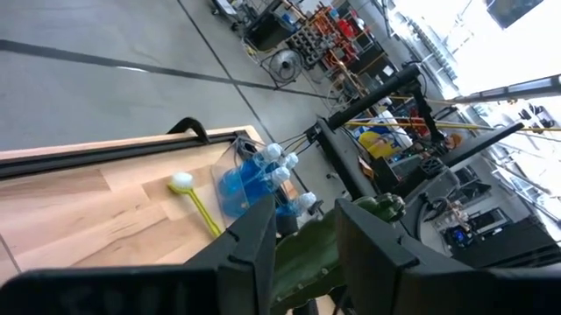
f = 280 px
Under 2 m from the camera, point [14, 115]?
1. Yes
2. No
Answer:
1
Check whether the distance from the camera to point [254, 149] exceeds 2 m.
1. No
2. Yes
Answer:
1
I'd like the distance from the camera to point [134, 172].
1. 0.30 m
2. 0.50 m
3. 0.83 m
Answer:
2
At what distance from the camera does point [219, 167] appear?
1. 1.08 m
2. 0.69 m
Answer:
2
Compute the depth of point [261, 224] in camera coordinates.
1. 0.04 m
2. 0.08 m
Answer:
2
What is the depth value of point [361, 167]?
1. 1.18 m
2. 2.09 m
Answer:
1
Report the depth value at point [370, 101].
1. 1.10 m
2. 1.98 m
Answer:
1
